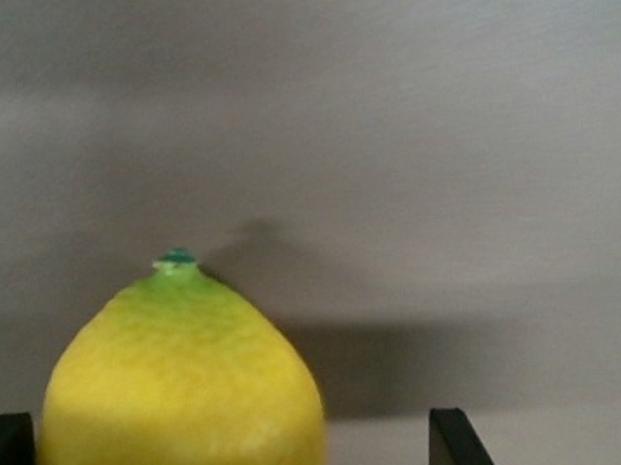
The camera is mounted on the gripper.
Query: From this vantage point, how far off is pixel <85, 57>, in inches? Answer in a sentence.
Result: The distance between the lens and pixel <85, 57> is 5.4 inches.
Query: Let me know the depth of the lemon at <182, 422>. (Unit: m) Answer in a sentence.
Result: The lemon at <182, 422> sits 0.118 meters from the camera.
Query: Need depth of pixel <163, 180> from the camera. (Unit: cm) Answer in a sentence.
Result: The camera is separated from pixel <163, 180> by 14.8 centimeters.
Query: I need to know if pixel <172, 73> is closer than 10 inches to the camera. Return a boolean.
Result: true
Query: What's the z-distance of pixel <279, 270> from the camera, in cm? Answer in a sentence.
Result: Pixel <279, 270> appears at a camera distance of 15.7 centimeters.
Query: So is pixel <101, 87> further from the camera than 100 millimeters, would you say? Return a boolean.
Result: true
